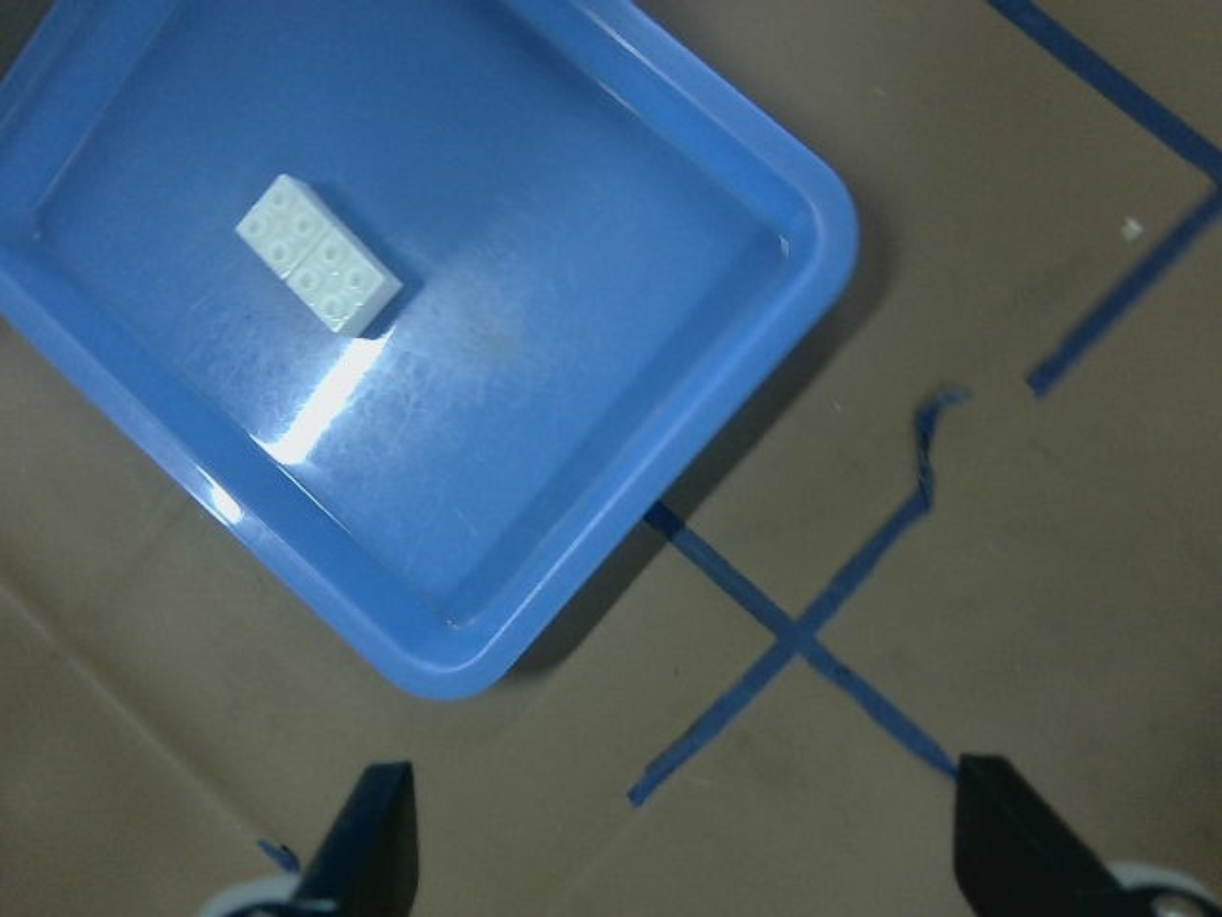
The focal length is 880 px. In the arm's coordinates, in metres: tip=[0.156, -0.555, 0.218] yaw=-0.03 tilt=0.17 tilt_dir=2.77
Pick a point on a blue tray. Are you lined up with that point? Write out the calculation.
Blue tray: pixel (613, 243)
Where the gripper would land: (730, 577)
Offset right in the image ≈ -0.046 m
Offset up in the image ≈ 0.142 m
Image right, in the arm's axes = (cos(yaw), sin(yaw)) = (cos(-0.03), sin(-0.03)) = (1.000, -0.030)
Image up, in the arm's axes = (-sin(yaw), cos(yaw)) = (0.030, 1.000)
Move = offset right × image right + offset up × image up = -0.046 × (1.000, -0.030) + 0.142 × (0.030, 1.000) = (-0.042, 0.143) m
New position = tip + move = (0.156, -0.555) + (-0.042, 0.143) = (0.114, -0.412) m
Distance to move = √((-0.042)² + 0.143²) = 0.149 m
Lined up (within 0.02 m)? 0.149 ≥ 0.02, so no
